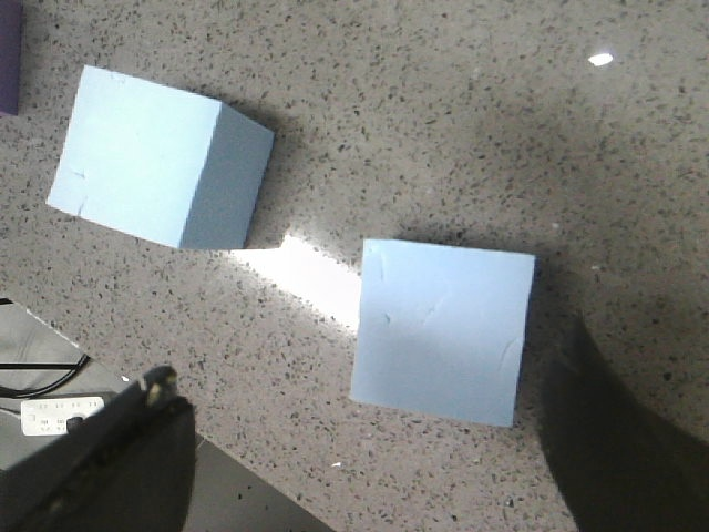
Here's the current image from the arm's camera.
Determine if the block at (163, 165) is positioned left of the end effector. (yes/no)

Yes.

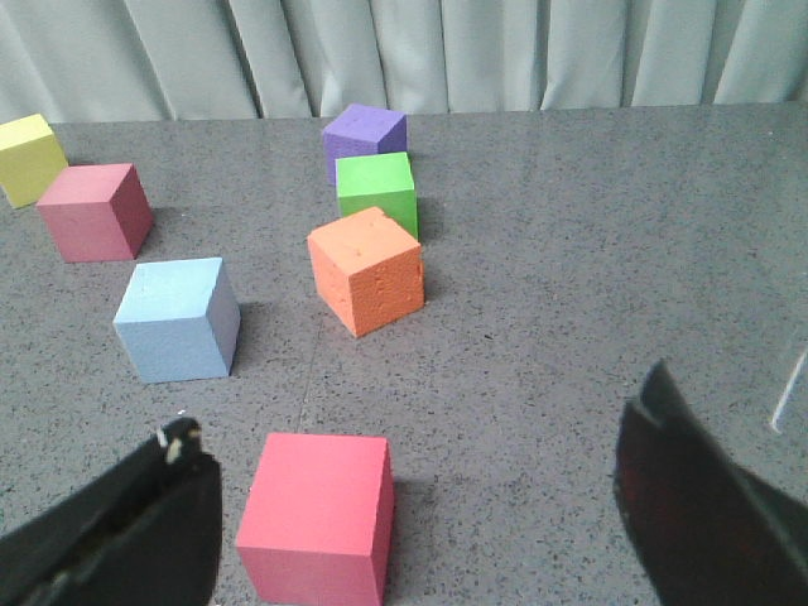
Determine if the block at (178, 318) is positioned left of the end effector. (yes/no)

Yes.

